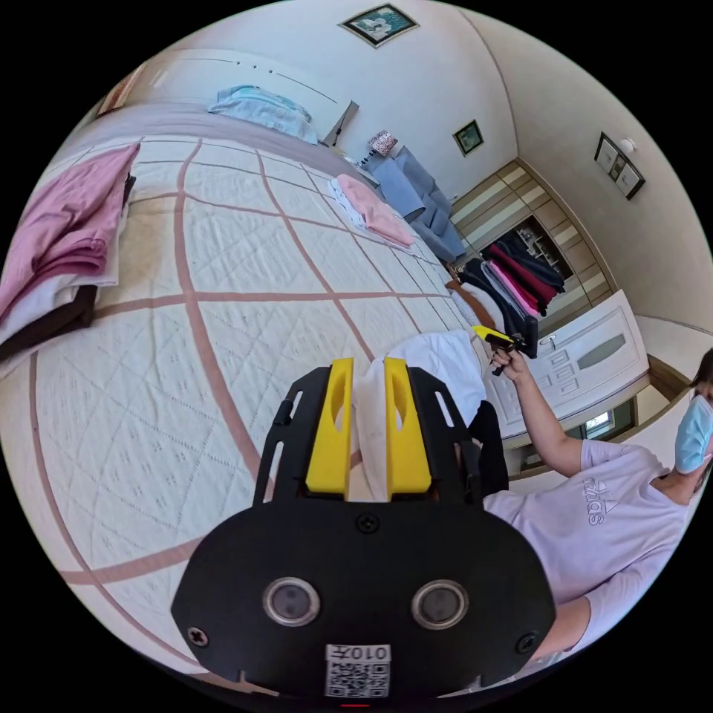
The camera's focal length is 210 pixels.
What depth does the camera see the spot at (x=445, y=244) at? Report lengths in millimeters. Roughly is fine. Tell me briefly.
Answer:
Depth: 3210 millimeters.
Calculate the distance from the spot at (x=498, y=313) to the spot at (x=212, y=455). Report lengths in millimeters. Roughly is fine. Tell me briefly.
Answer:
roughly 1078 millimeters
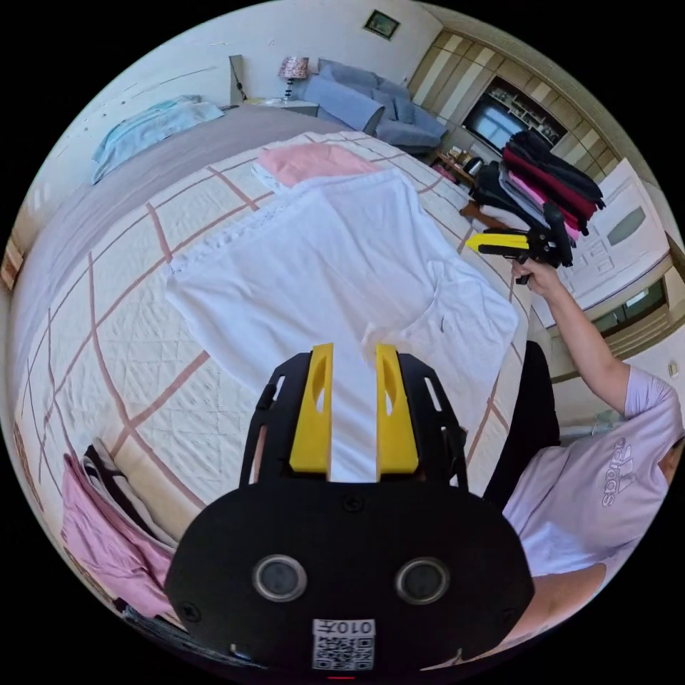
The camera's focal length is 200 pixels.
What depth does the camera see the spot at (x=384, y=310) at? Report lengths in millimeters. Roughly is fine. Tell me briefly.
Answer:
Depth: 343 millimeters.
Calculate the distance from the spot at (x=257, y=260) to the spot at (x=177, y=267). Report lengths in millimeters. Roughly is fine. Tell me briefly.
Answer:
roughly 161 millimeters
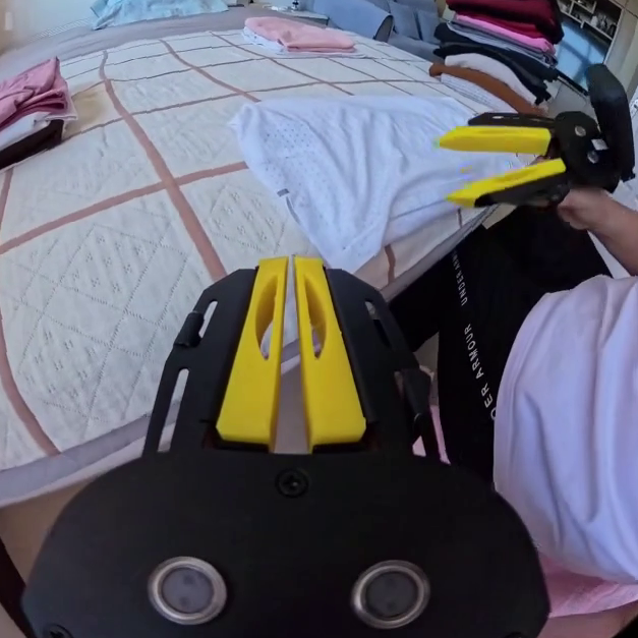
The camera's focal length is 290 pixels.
What depth does the camera see the spot at (x=381, y=43) at? Report lengths in millimeters. Roughly is fine. Tell me briefly.
Answer:
Depth: 963 millimeters.
Calculate the distance from the spot at (x=59, y=371) to the spot at (x=349, y=147). Report lengths in millimeters. Roughly is fine. Tell me briefly.
Answer:
roughly 414 millimeters
